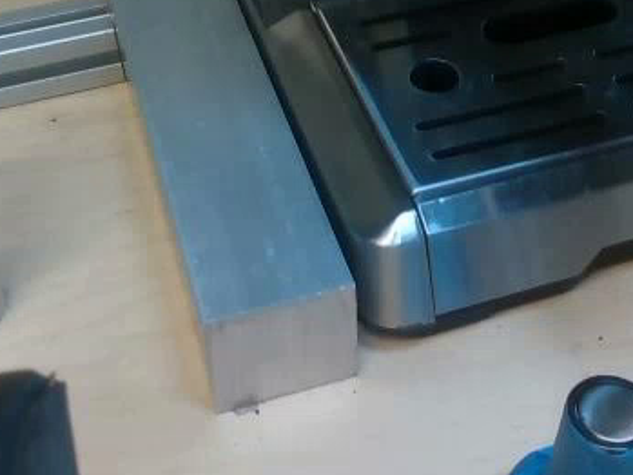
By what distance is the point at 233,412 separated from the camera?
0.376m

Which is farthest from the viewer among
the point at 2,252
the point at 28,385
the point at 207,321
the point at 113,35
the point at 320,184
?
the point at 113,35

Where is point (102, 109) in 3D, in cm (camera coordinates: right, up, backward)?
(-9.5, 5.7, -48.8)

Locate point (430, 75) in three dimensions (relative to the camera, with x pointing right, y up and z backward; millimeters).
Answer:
(43, 62, -414)

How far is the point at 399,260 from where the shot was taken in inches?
14.29

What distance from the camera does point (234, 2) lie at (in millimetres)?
456

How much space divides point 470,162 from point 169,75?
0.127 m

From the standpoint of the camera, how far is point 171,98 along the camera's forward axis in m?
0.415

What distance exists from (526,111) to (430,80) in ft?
0.141

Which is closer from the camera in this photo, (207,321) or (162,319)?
(207,321)

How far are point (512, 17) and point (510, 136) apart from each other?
72 mm

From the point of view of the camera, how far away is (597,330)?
39.1 centimetres

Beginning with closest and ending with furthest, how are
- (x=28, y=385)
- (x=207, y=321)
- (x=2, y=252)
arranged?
(x=28, y=385) < (x=207, y=321) < (x=2, y=252)

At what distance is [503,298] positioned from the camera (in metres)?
0.402

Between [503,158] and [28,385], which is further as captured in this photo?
[503,158]

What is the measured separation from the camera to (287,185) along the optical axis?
0.379m

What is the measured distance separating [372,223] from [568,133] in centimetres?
7.8

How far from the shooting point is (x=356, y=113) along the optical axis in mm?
397

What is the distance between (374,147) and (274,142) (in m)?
0.038

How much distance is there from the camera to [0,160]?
468 millimetres

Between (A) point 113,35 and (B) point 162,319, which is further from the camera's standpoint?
(A) point 113,35

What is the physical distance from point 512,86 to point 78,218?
0.179m

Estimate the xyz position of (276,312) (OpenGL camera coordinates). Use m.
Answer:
(-0.013, -0.024, -0.347)
